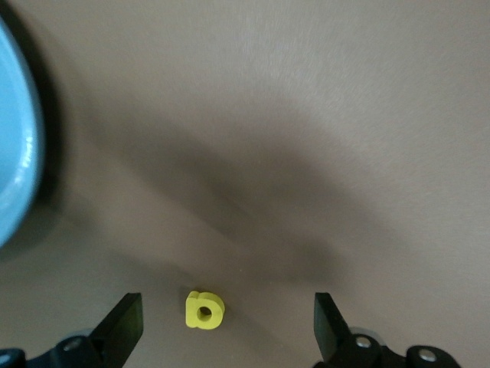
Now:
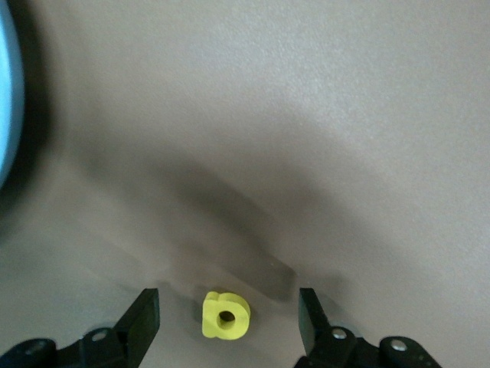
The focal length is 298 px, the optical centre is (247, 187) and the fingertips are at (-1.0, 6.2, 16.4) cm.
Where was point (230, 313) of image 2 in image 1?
[208, 308]
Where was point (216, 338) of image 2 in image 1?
[197, 328]
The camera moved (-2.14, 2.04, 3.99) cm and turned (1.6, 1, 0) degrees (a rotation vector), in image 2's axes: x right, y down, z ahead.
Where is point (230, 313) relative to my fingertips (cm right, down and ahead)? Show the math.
Match in image 1: (208, 308)
Lens distortion: small
Corrected for the turn = (208, 308) rotated by (-1.6, -1, 0) degrees = (202, 318)
Disparity in x = 202 − 230 = -28 px
Pixels from centre = 202 − 247 = -45 px
Depth = (focal length × move right − pixels from centre × move ahead) / disparity = (298 × (-2.14) − (-45) × 3.99) / (-28) = (-637.72 − (-179.55)) / (-28) = -458.17 / (-28) = 16.4 cm
Right of the camera = (x − centre x) × depth / focal length = (230 − 247) × 16.4 / 298 = -0.9 cm
Down from the camera = (y − centre y) × depth / focal length = (313 − 187) × 16.4 / 298 = 6.9 cm
Offset = (right, down, depth) − fingertips = (-0.9, 6.9, 16.4) − (-1.0, 6.2, 16.4) = (0.1, 0.7, 0.0) cm
Between the fingers? yes
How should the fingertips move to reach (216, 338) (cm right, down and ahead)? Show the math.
Match in image 1: (197, 328)
Lens distortion: small
Corrected for the turn = (197, 328) rotated by (-1.6, -1, 0) degrees = (191, 339)
Disparity in x = 191 − 216 = -25 px
Pixels from centre = 191 − 247 = -56 px
Depth = (focal length × move right − pixels from centre × move ahead) / disparity = (298 × (-2.14) − (-56) × 3.99) / (-25) = (-637.72 − (-223.44)) / (-25) = -414.28 / (-25) = 16.6 cm
Right of the camera = (x − centre x) × depth / focal length = (216 − 247) × 16.6 / 298 = -1.7 cm
Down from the camera = (y − centre y) × depth / focal length = (338 − 187) × 16.6 / 298 = 8.4 cm
Offset = (right, down, depth) − fingertips = (-1.7, 8.4, 16.6) − (-1.0, 6.2, 16.4) = (-0.7, 2.2, 0.2) cm
Between the fingers? no
